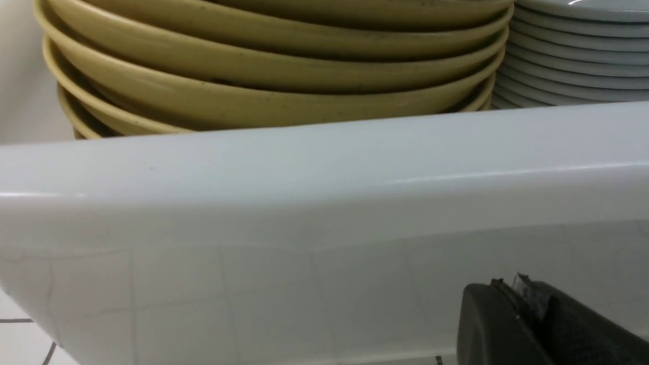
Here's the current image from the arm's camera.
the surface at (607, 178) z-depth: 5.6 in
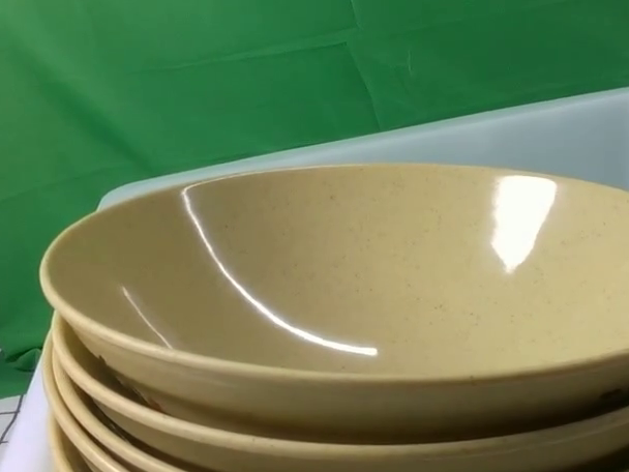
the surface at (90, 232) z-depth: 12.5 in
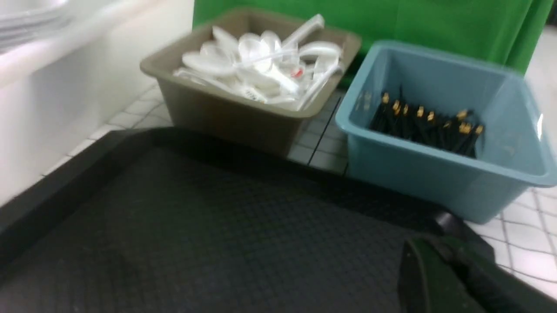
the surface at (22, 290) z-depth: 12.7 in
